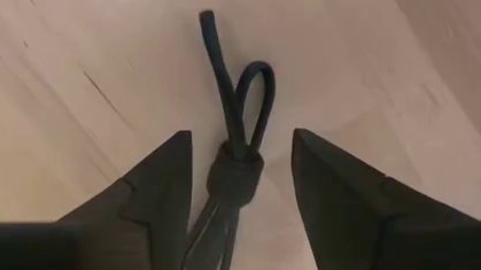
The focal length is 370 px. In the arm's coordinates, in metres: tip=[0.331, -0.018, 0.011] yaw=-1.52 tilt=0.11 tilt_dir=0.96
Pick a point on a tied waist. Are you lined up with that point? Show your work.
Tied waist: pixel (235, 176)
Spot straight below the gripper: (244, 121)
Offset right in the image ~ -0.002 m
Offset up in the image ~ -0.020 m
Image right, in the arm's axes = (cos(yaw), sin(yaw)) = (cos(-1.52), sin(-1.52)) = (0.051, -0.999)
Image up, in the arm's axes = (-sin(yaw), cos(yaw)) = (0.999, 0.051)
Move = offset right * image right + offset up * image up = -0.002 * (0.051, -0.999) + (-0.020) * (0.999, 0.051) = (-0.020, 0.001) m
New position = tip + move = (0.331, -0.018) + (-0.020, 0.001) = (0.311, -0.017) m
Length of the move = sqrt((-0.020)**2 + 0.001**2) = 0.02002 m
Lined up (within 0.02 m)? 0.02002 >= 0.02, so no
